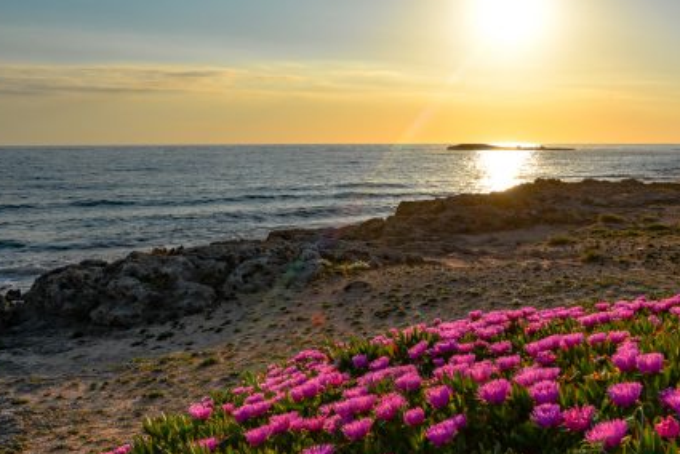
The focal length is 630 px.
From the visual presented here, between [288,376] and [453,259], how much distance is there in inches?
711

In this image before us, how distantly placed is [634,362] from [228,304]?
15.5m

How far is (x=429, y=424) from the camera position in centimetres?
292

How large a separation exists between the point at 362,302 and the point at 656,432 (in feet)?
43.7

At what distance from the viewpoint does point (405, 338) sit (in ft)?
16.4

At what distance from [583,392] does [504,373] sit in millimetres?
790

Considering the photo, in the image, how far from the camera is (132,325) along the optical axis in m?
16.9

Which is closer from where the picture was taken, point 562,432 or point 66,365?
point 562,432

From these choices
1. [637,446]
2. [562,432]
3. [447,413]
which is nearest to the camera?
[637,446]

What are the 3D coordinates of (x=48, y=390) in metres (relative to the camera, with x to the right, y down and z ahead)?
(-5.49, 3.12, 12.03)

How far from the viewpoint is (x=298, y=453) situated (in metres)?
3.03

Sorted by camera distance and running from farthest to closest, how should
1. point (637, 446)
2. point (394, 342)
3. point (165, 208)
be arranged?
point (165, 208) > point (394, 342) > point (637, 446)

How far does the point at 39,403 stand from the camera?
1123cm

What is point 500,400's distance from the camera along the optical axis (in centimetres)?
277

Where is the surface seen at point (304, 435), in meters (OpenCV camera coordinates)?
(-0.18, 1.10, 3.29)

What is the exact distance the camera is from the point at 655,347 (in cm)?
327

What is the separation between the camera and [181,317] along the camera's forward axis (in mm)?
17071

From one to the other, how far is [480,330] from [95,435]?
6957 millimetres

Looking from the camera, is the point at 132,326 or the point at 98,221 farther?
the point at 98,221

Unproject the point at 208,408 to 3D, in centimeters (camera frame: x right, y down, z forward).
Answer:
(-94, 131, 452)

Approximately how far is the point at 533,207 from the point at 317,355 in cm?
3188

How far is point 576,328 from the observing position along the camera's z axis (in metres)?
4.31

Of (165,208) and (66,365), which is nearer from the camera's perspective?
(66,365)
